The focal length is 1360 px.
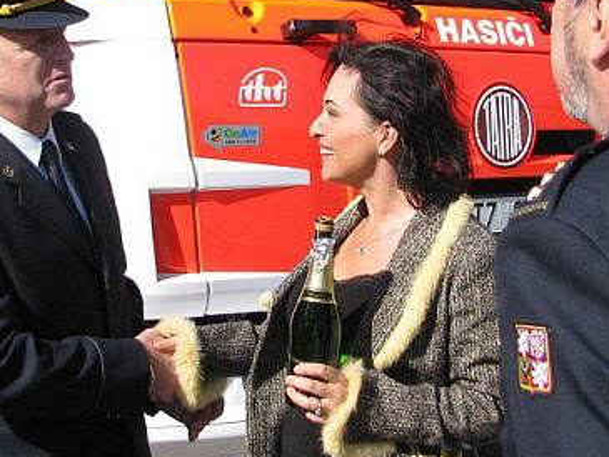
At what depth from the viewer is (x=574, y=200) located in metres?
1.53

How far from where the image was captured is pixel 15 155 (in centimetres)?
282

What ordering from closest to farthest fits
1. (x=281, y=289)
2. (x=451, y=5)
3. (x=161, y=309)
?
(x=281, y=289), (x=161, y=309), (x=451, y=5)

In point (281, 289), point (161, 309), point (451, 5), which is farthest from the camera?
point (451, 5)

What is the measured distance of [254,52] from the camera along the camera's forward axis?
4.30m

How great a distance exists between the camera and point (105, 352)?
271 cm

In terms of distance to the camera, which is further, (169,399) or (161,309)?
(161,309)

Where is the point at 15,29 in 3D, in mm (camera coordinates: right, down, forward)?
(-616, -425, 2897)

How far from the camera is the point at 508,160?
475 cm

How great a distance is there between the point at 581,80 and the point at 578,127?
11.4 ft

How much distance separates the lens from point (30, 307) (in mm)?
2724

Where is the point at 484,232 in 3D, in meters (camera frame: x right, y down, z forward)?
(0.39, 0.01, 2.95)

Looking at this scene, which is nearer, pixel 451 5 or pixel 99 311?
pixel 99 311

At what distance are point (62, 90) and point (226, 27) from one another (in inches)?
54.7

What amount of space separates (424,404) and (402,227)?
0.47 metres

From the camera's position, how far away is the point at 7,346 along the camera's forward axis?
2.60m

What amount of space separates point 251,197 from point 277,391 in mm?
1342

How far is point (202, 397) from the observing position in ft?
10.0

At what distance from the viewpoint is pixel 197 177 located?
416cm

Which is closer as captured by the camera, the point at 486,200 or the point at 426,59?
the point at 426,59

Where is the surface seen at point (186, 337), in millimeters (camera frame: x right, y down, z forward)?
(-265, 244, 3042)

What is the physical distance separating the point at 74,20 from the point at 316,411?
104cm

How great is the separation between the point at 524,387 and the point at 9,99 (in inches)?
66.6
